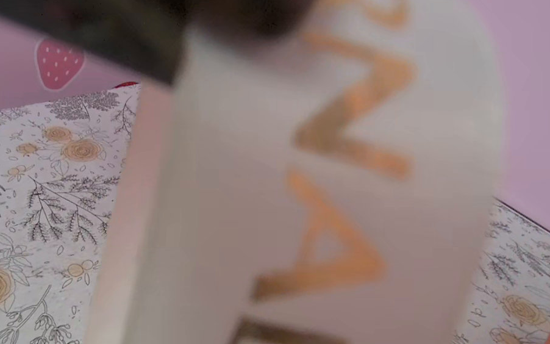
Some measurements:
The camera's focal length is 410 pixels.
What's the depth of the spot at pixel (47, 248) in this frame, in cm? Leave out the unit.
28.8
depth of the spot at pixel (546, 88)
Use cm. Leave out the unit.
48.3
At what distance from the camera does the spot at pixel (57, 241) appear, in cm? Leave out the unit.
29.5
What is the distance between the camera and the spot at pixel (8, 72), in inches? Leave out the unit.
18.6
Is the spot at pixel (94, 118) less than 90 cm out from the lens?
yes
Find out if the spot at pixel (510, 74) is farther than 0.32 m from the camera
yes
